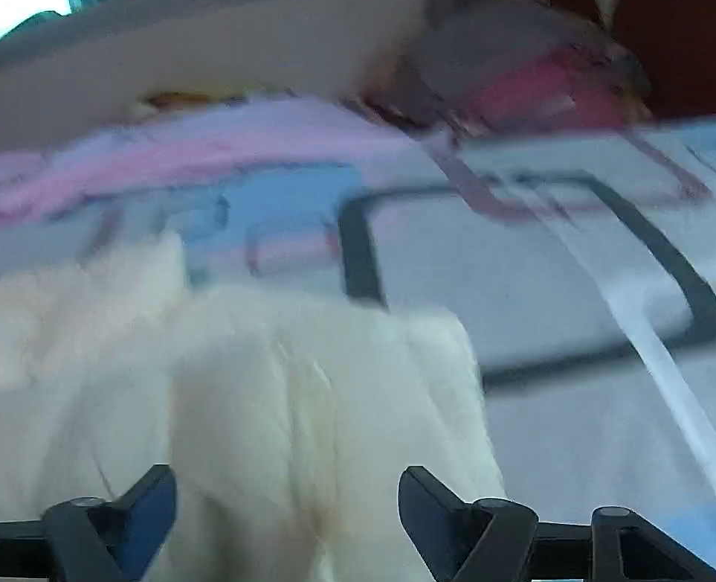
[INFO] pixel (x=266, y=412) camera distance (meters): 0.206
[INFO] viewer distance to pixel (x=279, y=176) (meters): 0.540
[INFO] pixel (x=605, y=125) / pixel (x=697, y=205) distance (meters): 0.881
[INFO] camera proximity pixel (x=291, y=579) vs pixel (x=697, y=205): pixel (x=291, y=579)
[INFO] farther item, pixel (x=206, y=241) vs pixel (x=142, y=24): pixel (x=142, y=24)
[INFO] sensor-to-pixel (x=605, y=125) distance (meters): 1.205
